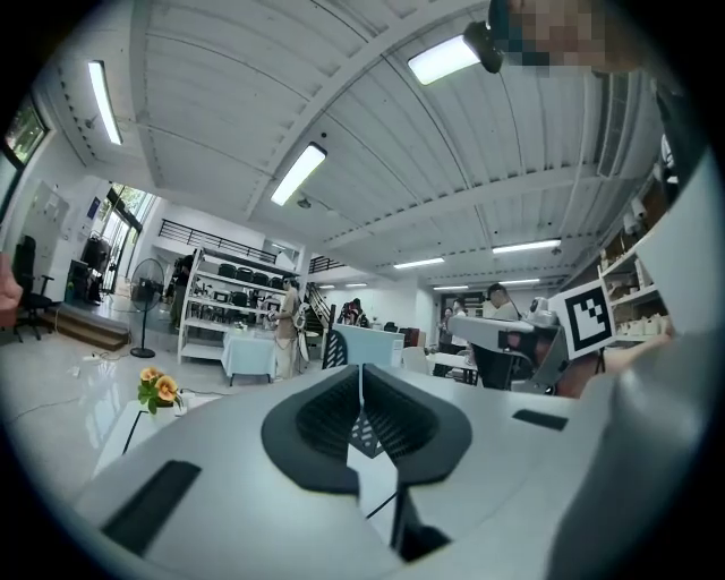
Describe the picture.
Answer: A fisheye view from a gripper with black ribbed fingers shows a bright workshop with people, white shelves, a standing fan, orange flowers and a black-and-white square marker.
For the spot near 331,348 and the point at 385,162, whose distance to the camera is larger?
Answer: The point at 385,162 is the farther one.
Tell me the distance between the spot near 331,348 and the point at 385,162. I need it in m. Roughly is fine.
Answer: Approximately 2.1 m.
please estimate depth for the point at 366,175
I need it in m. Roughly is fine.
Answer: Depth: 2.0 m.
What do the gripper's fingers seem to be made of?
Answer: They seem to be made of black flexible plastic or rubber.
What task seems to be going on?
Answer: Someone seems to be operating or demonstrating a gripper device in a workshop, though the exact task isn't clear.
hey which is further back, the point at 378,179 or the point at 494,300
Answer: The point at 378,179 is the farther one.
